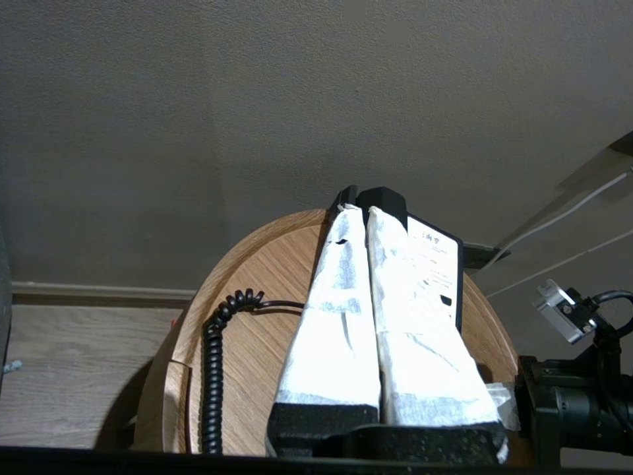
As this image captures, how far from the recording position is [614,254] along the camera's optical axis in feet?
3.076

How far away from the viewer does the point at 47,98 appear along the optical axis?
1.297 feet

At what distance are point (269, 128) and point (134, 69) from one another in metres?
0.147

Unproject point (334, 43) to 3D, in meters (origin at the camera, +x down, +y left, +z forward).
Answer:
(-0.174, -0.017, 0.385)

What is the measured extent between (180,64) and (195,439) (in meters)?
0.309

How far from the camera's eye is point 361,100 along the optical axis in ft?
1.493

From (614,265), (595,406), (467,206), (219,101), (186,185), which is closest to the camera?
(595,406)

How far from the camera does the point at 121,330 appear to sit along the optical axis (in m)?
0.860

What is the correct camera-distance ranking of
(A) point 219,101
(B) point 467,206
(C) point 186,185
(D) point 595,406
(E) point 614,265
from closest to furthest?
(D) point 595,406
(A) point 219,101
(C) point 186,185
(B) point 467,206
(E) point 614,265

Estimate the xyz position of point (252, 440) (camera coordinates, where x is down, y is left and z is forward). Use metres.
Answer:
(0.158, 0.049, 0.334)

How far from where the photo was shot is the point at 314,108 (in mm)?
457

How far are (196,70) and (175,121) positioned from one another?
72 millimetres

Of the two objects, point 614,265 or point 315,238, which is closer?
point 315,238

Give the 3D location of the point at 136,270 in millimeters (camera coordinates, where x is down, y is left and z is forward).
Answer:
(56, 314, 762)

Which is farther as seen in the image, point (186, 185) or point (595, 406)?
point (186, 185)

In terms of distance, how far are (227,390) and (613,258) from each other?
94.8 centimetres

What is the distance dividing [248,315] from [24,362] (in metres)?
0.617

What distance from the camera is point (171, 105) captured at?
1.395ft

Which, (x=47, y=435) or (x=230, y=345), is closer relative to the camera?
(x=230, y=345)

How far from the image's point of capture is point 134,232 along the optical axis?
641 millimetres

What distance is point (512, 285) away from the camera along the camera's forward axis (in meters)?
1.167

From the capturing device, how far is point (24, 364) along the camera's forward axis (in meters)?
0.765

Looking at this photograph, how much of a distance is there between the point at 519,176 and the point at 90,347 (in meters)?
0.818
